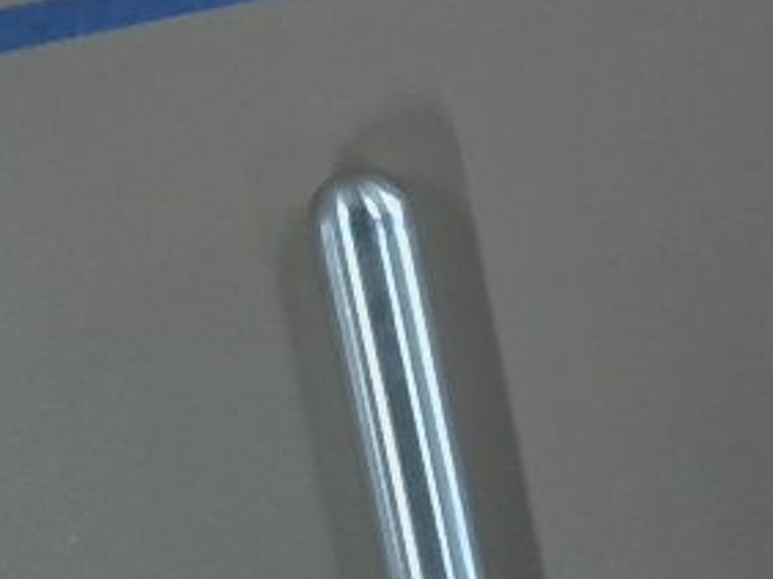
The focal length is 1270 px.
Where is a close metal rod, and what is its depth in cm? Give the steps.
Pixel: (365, 226)
Edge pixels: (377, 496), (460, 480)
Size in the image = √((460 - 377)² + (496 - 480)²) = 85 px
Physical size ≈ 2.0 cm
Depth = focal length · physical size / size in the image = 1270 · 2.0 / 85 = 29.9 cm
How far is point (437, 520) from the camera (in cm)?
29.5
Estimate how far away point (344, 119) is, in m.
0.292
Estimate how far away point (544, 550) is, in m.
0.316
